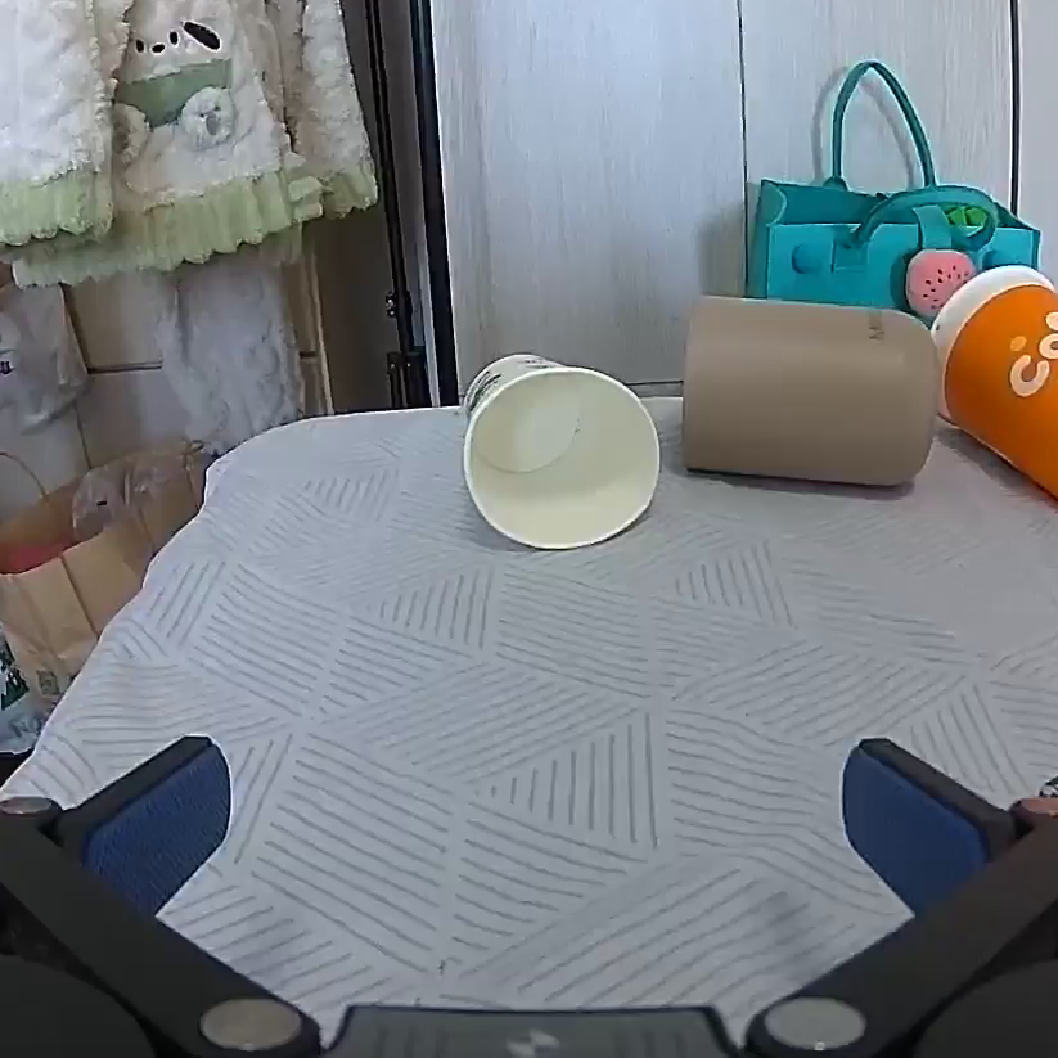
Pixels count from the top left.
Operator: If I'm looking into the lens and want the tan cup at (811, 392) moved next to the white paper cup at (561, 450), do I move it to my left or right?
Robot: right
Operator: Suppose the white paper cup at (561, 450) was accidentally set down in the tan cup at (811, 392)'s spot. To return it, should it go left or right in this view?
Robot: left
